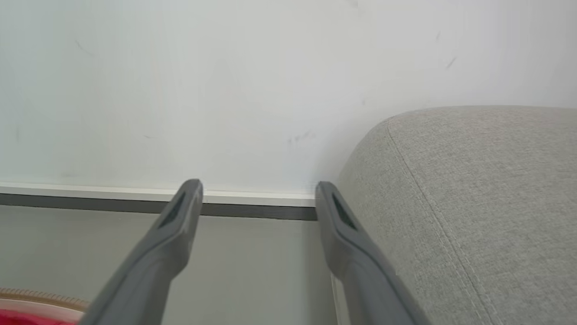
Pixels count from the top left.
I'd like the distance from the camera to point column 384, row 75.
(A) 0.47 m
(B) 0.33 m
A
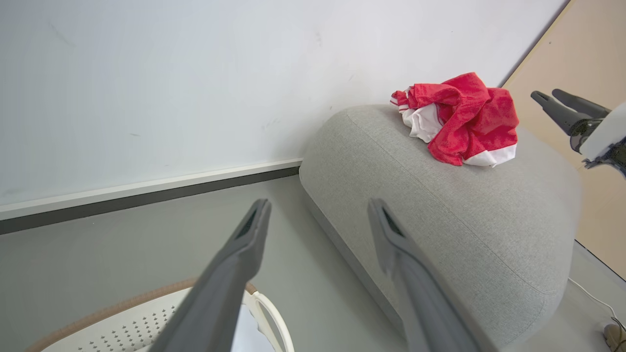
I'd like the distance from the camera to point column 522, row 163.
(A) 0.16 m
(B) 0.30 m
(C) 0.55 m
C
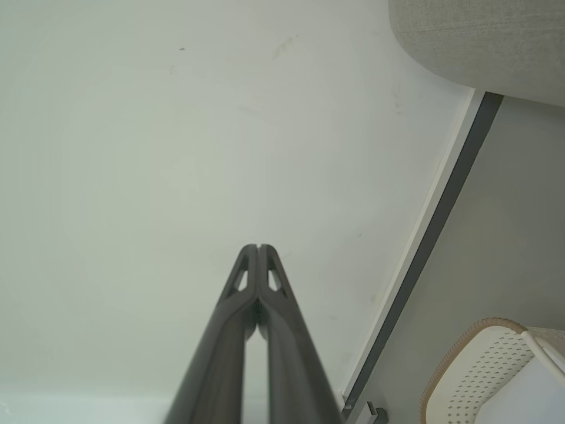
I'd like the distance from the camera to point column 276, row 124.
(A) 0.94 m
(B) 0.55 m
B
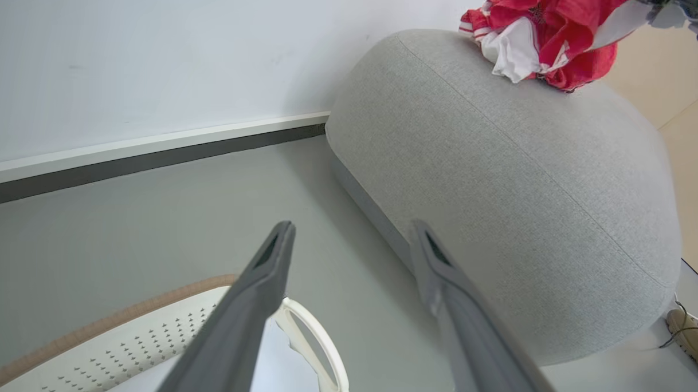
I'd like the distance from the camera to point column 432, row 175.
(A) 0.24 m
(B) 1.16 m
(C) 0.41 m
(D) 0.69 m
C
